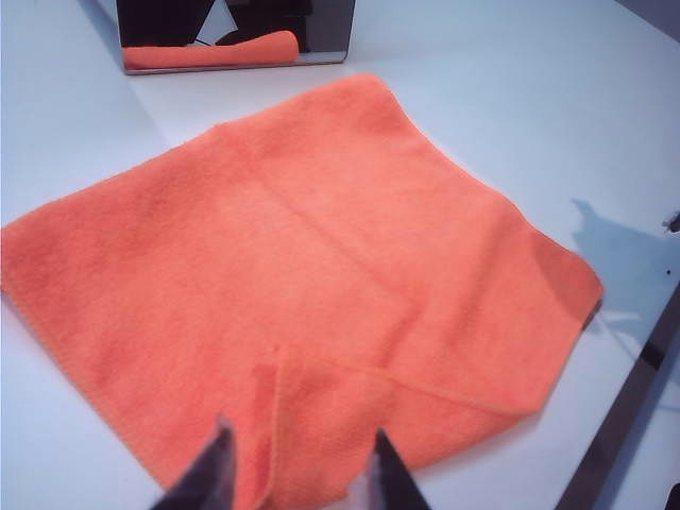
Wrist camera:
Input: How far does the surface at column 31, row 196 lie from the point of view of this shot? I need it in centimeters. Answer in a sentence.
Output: The surface at column 31, row 196 has a depth from the camera of 24.8 cm.
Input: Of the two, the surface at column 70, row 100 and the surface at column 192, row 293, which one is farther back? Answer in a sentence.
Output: Comparing how far the surface at column 70, row 100 and the surface at column 192, row 293 are from the camera, the farther is the surface at column 70, row 100.
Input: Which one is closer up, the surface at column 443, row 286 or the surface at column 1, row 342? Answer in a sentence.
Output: From the camera's viewpoint, the closer of the surface at column 443, row 286 and the surface at column 1, row 342 is the surface at column 1, row 342.
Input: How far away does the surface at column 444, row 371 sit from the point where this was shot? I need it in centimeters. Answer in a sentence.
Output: The z-distance from the camera to the surface at column 444, row 371 is 26.6 cm.
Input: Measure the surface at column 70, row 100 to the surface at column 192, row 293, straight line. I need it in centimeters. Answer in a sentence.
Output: Going straight from the surface at column 70, row 100 to the surface at column 192, row 293 covers 15.8 cm.
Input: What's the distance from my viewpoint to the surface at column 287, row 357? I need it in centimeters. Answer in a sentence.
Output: The scene depth at the surface at column 287, row 357 is 24.1 cm.
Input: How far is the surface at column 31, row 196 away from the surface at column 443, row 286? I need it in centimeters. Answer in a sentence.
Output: The 3D distance between the surface at column 31, row 196 and the surface at column 443, row 286 comes to 23.5 cm.
